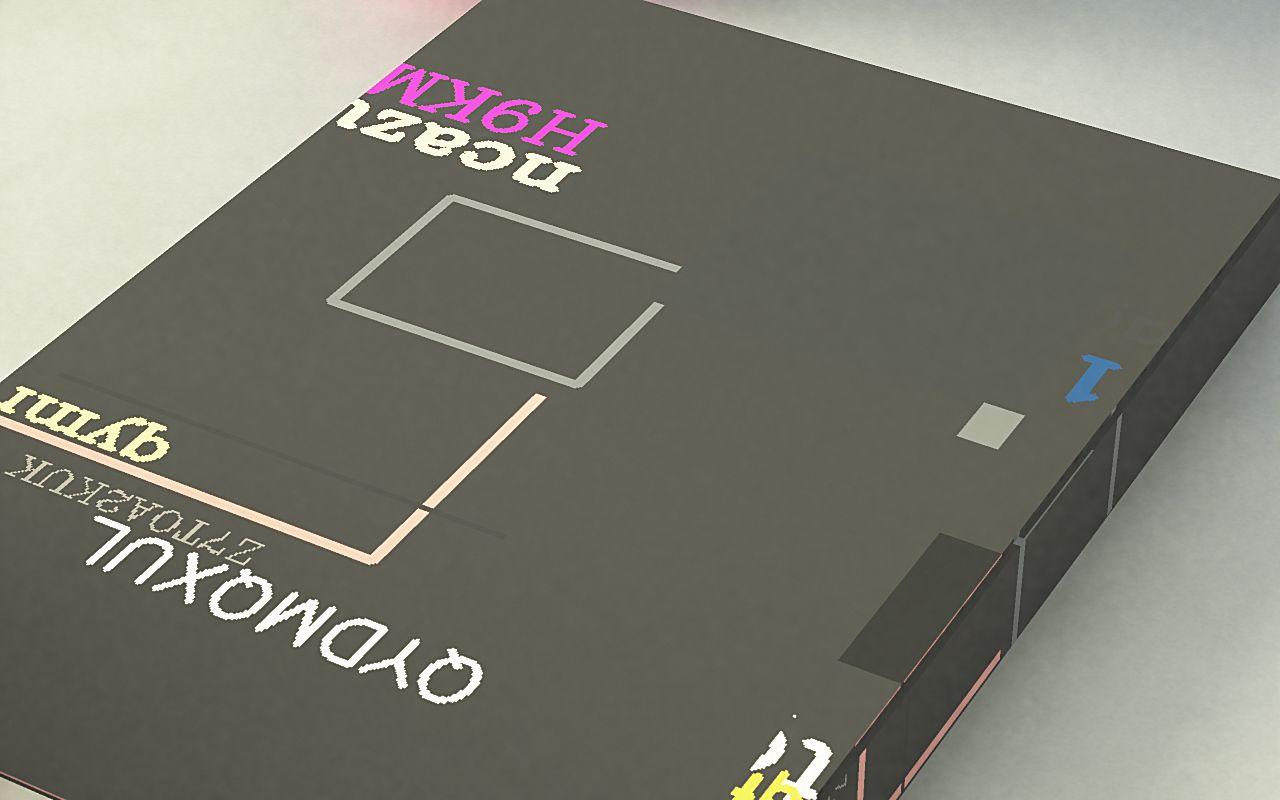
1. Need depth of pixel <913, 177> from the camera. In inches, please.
19.7
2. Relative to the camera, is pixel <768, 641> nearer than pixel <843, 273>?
yes
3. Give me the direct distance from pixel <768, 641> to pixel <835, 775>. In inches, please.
1.0
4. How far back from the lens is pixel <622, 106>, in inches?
20.4
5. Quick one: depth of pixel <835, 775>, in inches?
15.4
